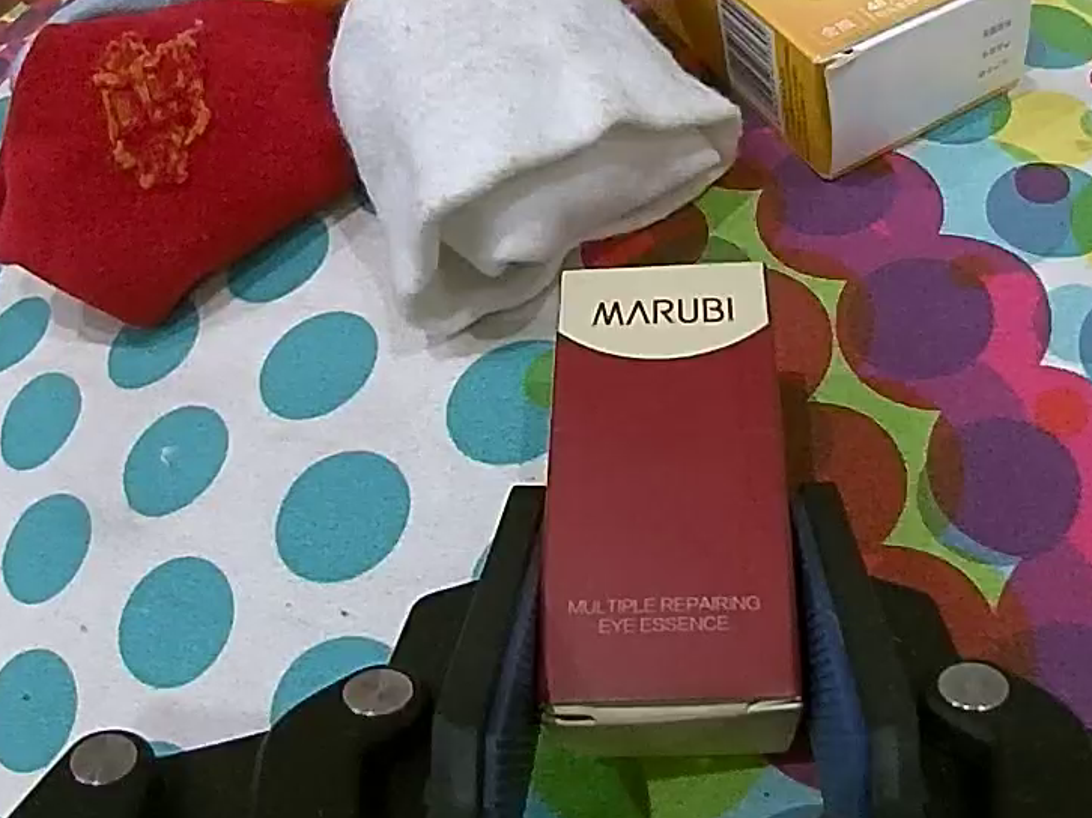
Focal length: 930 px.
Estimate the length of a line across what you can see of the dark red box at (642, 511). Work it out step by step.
Real span: about 2.8 cm
Endpoints: (545, 515), (787, 506)
Span in pixels = sqrt((787 - 545)^2 + (515 - 506)^2) = 242 px
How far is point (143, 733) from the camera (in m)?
0.121
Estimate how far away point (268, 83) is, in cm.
17.7
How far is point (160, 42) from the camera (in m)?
0.167
